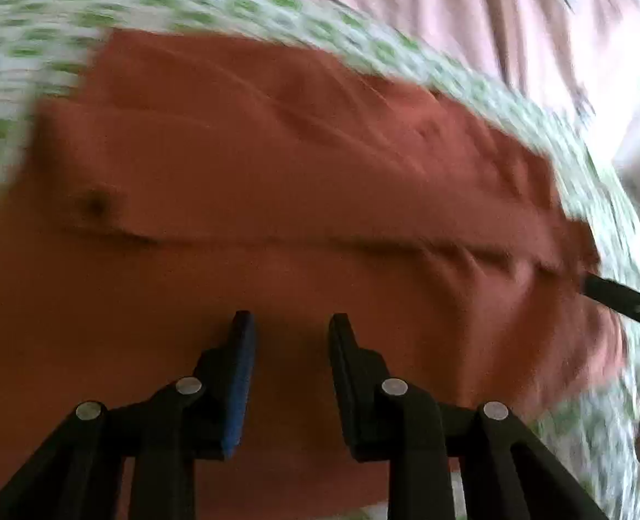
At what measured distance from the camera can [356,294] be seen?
159 mm

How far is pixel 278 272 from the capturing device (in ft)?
0.488

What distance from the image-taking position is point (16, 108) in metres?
0.127

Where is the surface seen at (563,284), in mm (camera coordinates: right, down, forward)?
(224, 27, 254)

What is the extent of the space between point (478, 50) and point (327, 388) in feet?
1.660

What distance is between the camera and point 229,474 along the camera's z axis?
10.4 cm

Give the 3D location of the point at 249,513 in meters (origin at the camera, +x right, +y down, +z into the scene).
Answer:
(-0.023, 0.096, 0.099)

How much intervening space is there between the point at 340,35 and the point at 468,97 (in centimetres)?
19.9

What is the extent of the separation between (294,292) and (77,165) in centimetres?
11.9

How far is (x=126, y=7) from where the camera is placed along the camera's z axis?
0.192m

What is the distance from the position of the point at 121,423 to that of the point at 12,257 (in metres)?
0.102

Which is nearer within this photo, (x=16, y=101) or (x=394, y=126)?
(x=16, y=101)

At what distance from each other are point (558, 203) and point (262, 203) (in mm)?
348

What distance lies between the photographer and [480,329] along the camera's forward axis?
17.6 cm

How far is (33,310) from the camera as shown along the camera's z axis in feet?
0.330

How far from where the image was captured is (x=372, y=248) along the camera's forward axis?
0.174 meters

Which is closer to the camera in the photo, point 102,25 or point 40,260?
point 40,260

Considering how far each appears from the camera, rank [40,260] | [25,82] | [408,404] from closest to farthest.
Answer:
[408,404]
[40,260]
[25,82]

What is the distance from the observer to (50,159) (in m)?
0.124

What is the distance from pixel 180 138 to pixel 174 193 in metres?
0.032

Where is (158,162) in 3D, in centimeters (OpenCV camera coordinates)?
(-7.6, -4.5, 14.2)

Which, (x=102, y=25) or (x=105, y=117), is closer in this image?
(x=105, y=117)

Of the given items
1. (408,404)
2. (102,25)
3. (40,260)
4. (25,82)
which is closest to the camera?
(408,404)
